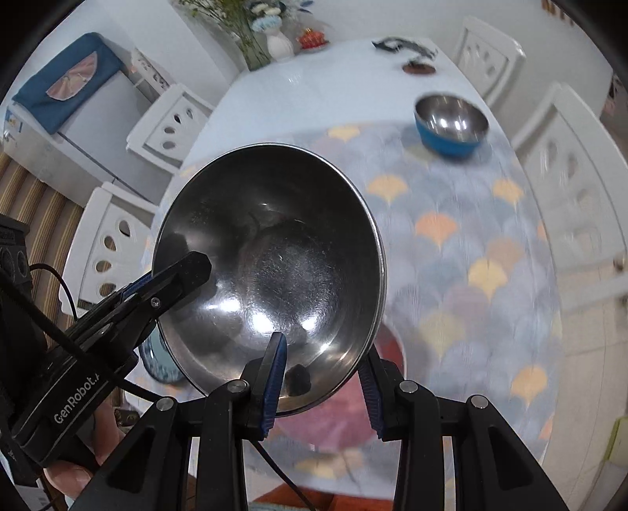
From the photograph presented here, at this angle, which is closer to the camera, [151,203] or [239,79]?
[151,203]

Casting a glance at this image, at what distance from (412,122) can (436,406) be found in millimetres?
442

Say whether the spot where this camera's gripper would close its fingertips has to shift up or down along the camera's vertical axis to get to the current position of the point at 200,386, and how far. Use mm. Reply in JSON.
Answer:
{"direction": "down", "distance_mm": 24}

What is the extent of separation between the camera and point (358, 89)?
429mm

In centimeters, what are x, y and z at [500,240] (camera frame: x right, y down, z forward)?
(23.6, -4.8, 24.0)

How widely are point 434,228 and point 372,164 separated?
0.462 feet

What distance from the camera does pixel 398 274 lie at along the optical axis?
0.895ft

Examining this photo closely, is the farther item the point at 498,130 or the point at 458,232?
the point at 498,130

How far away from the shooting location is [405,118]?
14.00 inches

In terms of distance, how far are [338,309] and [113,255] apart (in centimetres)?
65.4

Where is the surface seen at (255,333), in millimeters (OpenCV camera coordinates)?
(-36, 33, 140)

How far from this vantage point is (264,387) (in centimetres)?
7.8

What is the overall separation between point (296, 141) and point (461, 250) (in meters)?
0.340

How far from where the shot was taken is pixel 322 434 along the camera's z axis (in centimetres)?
24.1

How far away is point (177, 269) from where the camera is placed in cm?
11.0

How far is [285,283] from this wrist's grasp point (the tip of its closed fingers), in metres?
0.040

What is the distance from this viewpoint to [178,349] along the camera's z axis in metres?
0.119

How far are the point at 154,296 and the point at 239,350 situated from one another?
60 millimetres

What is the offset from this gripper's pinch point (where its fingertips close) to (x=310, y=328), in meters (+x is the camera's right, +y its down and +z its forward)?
(-0.004, -0.009, 0.003)

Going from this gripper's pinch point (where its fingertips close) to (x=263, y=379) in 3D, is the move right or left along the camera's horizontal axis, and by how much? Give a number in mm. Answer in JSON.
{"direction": "left", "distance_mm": 20}

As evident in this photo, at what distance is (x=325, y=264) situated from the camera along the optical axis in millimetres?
130

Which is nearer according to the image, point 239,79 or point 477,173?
point 477,173

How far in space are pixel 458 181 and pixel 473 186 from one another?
0.024m

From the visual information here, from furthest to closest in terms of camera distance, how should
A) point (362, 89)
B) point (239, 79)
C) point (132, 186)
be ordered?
1. point (132, 186)
2. point (239, 79)
3. point (362, 89)

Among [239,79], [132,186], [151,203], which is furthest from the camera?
[132,186]

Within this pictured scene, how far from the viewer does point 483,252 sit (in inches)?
9.63

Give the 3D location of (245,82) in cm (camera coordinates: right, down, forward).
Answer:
(-25.8, -71.5, 64.1)
